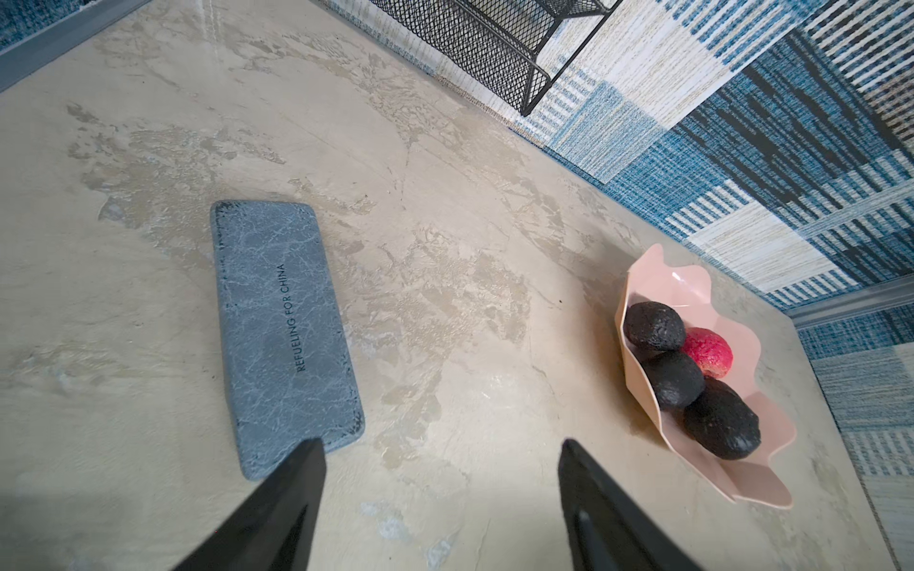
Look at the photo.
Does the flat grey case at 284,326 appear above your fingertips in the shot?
yes
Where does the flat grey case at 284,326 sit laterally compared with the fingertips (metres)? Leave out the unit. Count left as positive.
0.092
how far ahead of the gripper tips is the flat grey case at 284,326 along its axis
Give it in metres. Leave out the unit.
0.101
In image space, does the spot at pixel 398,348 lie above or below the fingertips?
above
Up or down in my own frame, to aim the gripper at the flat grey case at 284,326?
down
